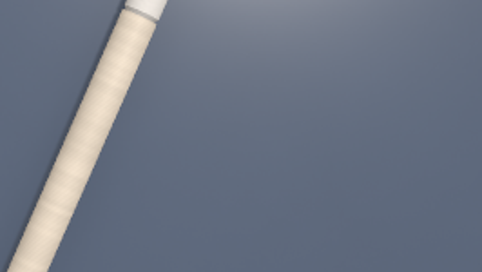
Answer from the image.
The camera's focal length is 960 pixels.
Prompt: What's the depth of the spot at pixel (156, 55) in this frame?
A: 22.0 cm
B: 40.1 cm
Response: A

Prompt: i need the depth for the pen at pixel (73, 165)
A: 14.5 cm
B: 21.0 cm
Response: B

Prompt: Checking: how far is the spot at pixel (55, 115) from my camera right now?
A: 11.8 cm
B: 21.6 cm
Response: B

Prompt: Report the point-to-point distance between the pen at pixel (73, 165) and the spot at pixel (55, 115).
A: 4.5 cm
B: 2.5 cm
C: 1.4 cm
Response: C

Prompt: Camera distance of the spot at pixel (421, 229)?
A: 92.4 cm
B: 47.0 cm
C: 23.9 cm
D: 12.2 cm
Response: C

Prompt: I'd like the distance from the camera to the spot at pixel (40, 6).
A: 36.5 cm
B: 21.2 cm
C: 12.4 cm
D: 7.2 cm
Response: B

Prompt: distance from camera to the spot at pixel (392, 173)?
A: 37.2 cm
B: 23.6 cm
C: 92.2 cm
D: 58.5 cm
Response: B

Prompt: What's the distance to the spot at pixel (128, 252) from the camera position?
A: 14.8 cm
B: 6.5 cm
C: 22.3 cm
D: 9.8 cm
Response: C

